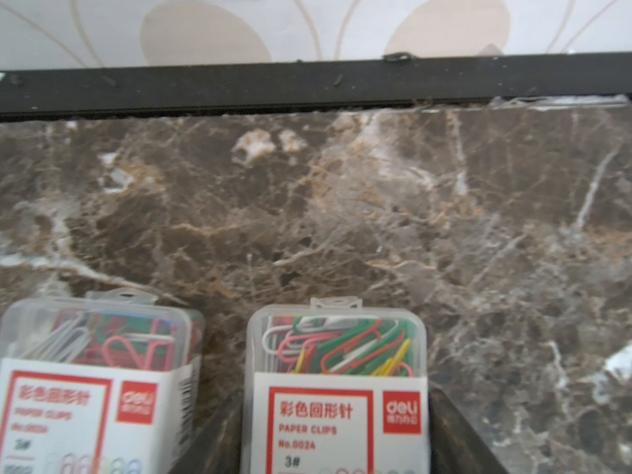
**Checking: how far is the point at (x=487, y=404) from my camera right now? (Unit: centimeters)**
That's 10.2 cm.

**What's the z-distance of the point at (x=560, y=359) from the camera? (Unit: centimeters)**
Somewhere near 10.3 cm.

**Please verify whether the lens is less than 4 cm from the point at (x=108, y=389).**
No.

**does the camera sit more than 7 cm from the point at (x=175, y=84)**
Yes.

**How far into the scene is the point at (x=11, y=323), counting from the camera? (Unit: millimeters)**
95 mm or so.

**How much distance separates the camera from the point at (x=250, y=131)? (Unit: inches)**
Roughly 4.7 in from the viewpoint.

